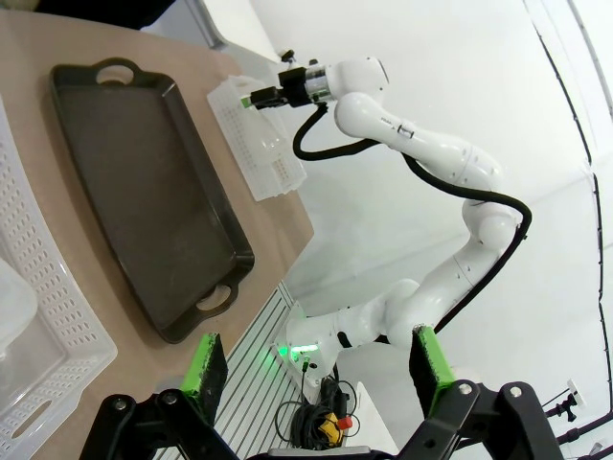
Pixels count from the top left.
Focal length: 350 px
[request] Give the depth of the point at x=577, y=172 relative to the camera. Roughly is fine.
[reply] 145 cm
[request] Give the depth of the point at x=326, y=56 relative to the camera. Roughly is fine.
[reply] 148 cm
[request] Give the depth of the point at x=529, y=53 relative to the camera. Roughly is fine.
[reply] 132 cm
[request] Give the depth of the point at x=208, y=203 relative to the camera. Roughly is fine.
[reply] 60 cm
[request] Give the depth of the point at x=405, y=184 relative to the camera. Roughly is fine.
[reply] 171 cm
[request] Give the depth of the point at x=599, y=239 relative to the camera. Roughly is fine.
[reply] 149 cm
